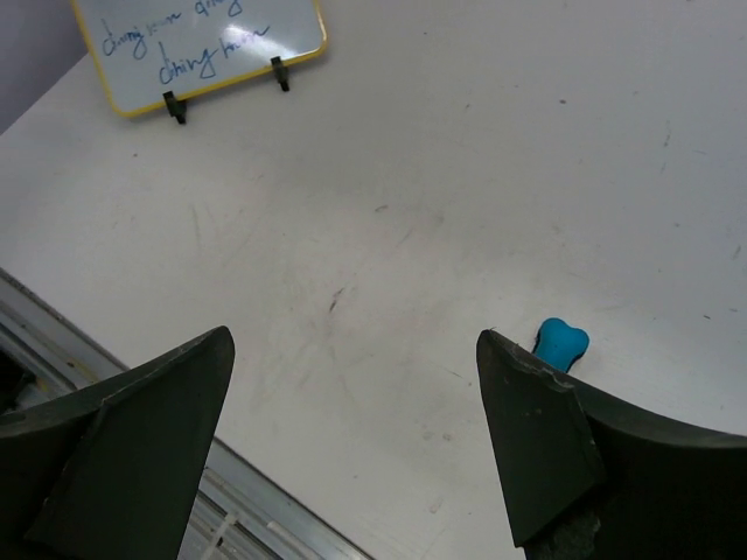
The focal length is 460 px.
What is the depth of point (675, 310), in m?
0.379
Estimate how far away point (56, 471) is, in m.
0.067
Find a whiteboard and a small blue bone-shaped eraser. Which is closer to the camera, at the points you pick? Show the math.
Whiteboard: at (152, 47), depth ~ 57.7 cm
Small blue bone-shaped eraser: at (562, 344), depth ~ 36.5 cm
Depths: 36.5 < 57.7
Closer to the camera: small blue bone-shaped eraser
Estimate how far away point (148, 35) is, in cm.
57.4
